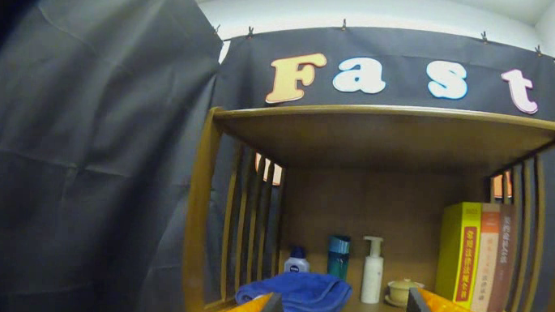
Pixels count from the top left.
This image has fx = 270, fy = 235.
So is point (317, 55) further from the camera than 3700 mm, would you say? Nope
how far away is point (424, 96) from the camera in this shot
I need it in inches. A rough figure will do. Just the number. 47
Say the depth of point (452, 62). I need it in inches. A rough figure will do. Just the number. 47
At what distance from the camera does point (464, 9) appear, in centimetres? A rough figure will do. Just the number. 139
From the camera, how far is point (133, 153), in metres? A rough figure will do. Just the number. 1.02
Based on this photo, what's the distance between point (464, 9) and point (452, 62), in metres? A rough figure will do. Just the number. 0.86
